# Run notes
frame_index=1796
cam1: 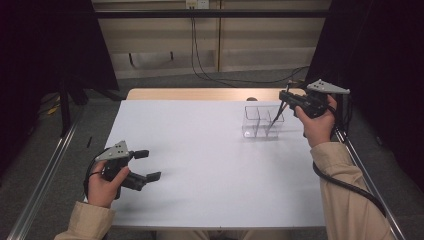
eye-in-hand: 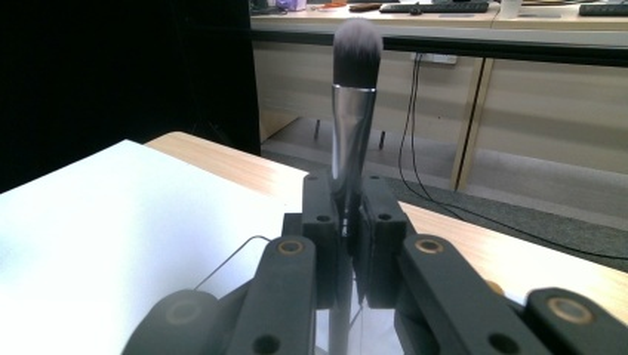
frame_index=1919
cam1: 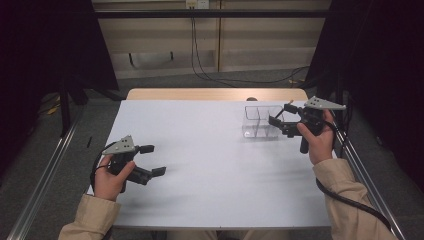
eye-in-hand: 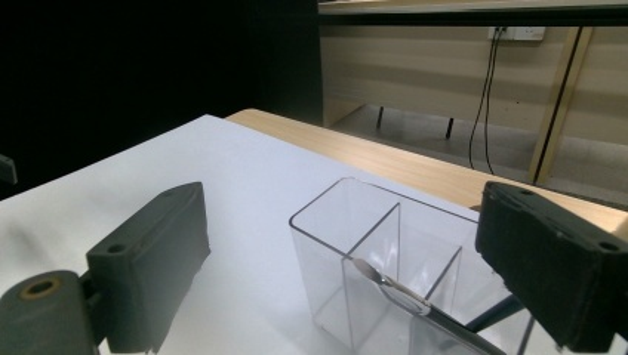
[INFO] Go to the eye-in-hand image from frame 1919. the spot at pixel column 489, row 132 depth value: 166.6 centimetres
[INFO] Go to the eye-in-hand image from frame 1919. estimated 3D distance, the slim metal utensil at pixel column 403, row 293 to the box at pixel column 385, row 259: 5.4 centimetres
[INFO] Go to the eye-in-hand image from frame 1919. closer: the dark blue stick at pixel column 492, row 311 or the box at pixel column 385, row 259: the dark blue stick
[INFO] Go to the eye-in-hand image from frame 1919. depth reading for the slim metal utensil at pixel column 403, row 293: 15.7 centimetres
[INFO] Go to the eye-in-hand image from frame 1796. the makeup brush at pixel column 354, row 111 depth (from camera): 7.9 centimetres
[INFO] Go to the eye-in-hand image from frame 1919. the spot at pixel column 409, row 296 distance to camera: 15.6 centimetres
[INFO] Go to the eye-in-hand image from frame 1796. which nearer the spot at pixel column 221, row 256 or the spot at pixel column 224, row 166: the spot at pixel column 221, row 256
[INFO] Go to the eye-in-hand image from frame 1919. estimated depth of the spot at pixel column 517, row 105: 125.8 centimetres
